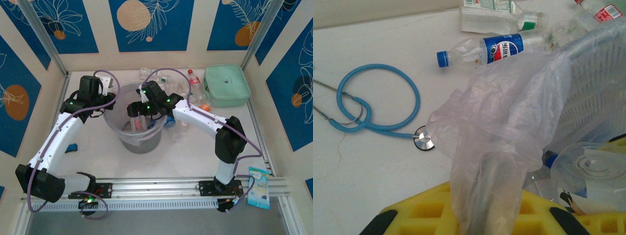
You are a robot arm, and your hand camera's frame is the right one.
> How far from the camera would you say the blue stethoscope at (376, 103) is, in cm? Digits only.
36.9
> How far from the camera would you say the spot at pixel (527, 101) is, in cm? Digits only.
8.4
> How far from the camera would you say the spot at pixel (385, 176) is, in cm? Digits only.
32.3
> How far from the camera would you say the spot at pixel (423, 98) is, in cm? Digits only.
38.0
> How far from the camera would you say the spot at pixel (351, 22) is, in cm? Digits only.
45.0
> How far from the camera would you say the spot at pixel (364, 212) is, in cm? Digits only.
30.1
